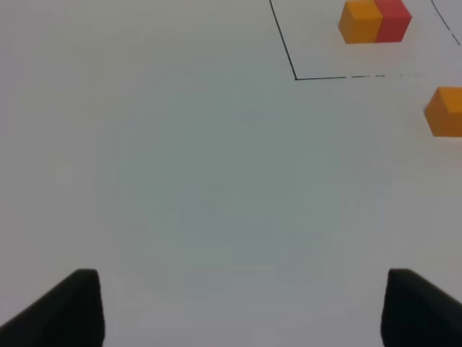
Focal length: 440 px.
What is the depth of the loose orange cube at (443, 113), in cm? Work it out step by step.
Physical size: about 5.2 cm
Edge pixels: (443, 87), (443, 136)
Apparent size = 136 - 87 = 49 px
Distance = focal length * physical size / apparent size = 440 * 5.2 / 49 = 46.7 cm
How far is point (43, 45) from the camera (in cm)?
52.0
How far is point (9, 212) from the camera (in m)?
0.37
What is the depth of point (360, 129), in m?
0.47
